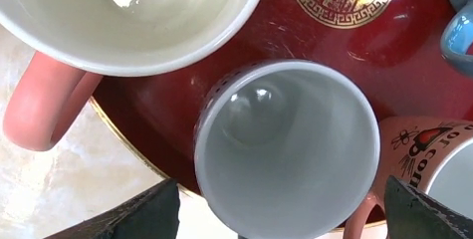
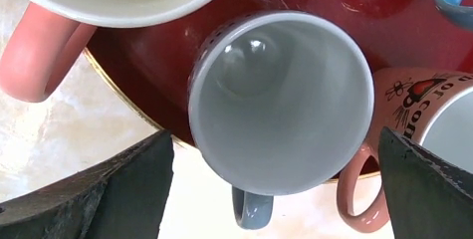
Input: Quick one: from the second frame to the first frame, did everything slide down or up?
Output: down
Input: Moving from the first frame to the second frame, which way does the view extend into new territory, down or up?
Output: down
